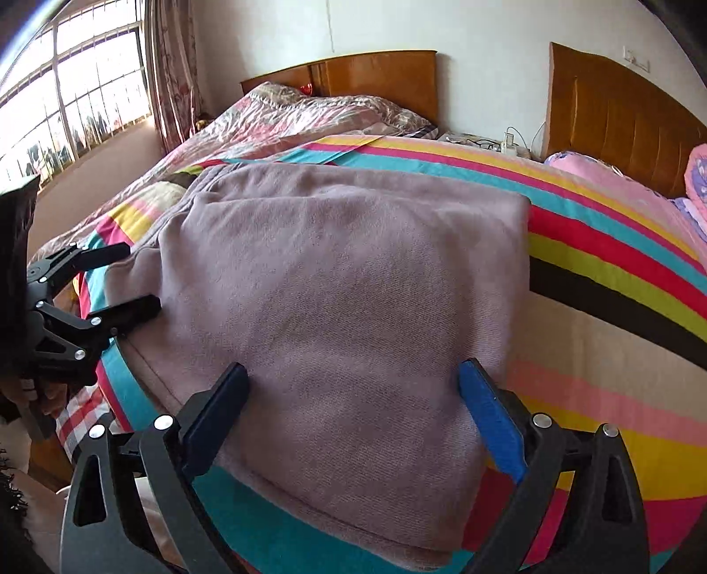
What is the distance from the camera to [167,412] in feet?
0.321

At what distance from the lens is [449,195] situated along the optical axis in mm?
213

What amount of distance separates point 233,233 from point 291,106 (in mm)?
1618

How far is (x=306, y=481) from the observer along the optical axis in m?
0.078

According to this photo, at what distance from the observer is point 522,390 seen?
0.129 m

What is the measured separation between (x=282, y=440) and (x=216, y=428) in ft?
0.084

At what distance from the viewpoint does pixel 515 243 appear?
16.2 centimetres

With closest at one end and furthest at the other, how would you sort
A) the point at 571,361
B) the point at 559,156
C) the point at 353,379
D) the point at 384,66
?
the point at 353,379
the point at 571,361
the point at 559,156
the point at 384,66

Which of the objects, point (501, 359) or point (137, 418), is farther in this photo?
point (137, 418)

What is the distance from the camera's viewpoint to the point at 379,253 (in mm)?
152

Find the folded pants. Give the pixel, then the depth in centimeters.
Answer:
(345, 287), 13.8 centimeters

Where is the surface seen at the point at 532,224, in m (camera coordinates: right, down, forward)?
(0.185, -0.070, 0.237)

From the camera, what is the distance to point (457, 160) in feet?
1.203

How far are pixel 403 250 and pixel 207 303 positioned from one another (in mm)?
117

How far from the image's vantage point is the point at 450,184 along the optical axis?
22.3cm

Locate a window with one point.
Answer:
[66, 97]

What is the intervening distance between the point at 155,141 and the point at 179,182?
6.764 ft

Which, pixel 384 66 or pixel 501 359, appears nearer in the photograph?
pixel 501 359

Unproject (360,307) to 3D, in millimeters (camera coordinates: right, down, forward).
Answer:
(2, 7, 129)
